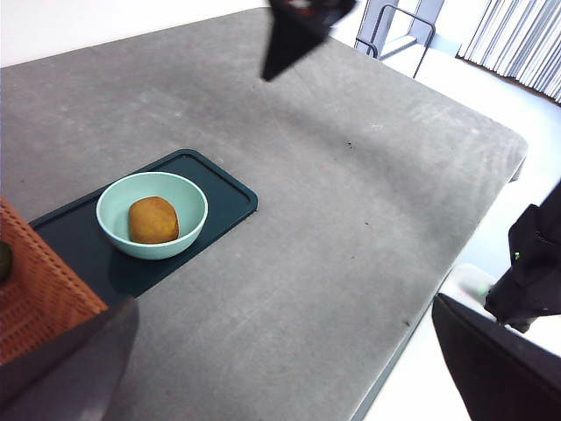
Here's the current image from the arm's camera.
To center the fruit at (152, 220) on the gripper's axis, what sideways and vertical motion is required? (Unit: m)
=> 0.156 m to the left / 0.101 m down.
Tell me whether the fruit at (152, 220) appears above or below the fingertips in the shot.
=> Above.
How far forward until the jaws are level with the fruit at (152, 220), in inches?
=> About 12.7 in.
